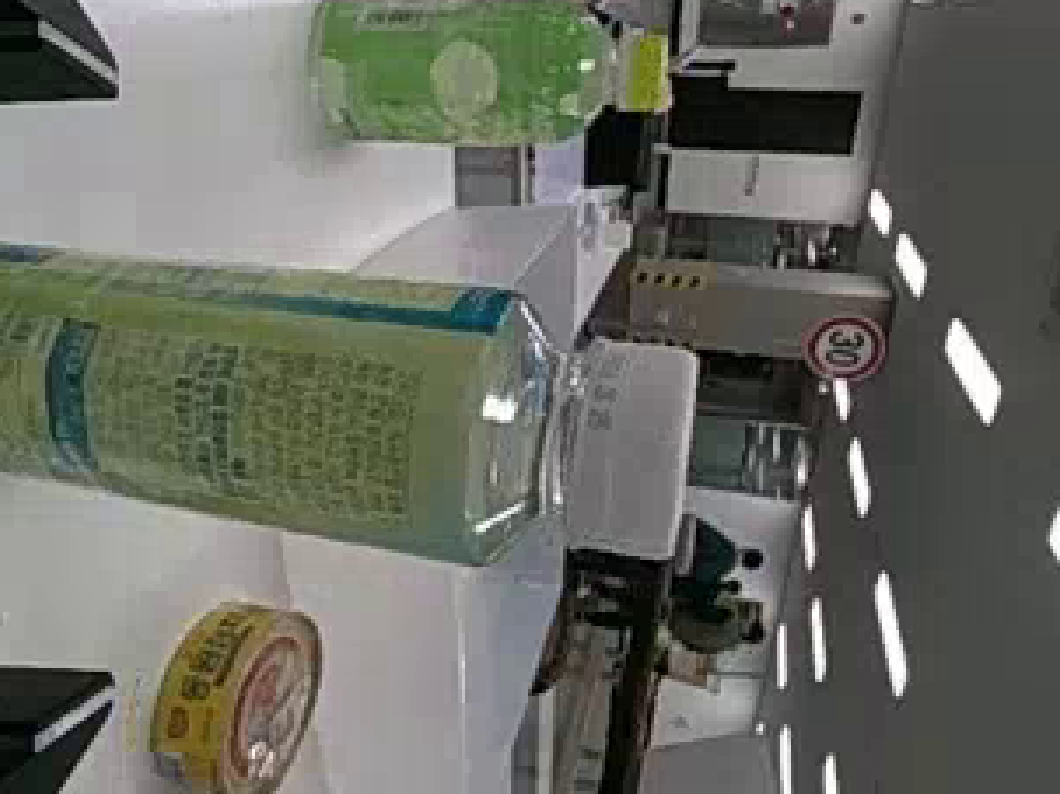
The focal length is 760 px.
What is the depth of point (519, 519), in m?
0.146
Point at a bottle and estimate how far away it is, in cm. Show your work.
Location: (442, 68)
Edge pixels: (316, 69), (613, 69)
Apparent size = 613 − 316 = 297 px
Physical size ≈ 12.9 cm
Depth = focal length × physical size ÷ apparent size = 760 × 12.9 ÷ 297 = 33.0 cm
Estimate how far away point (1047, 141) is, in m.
4.204
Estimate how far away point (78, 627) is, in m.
0.238
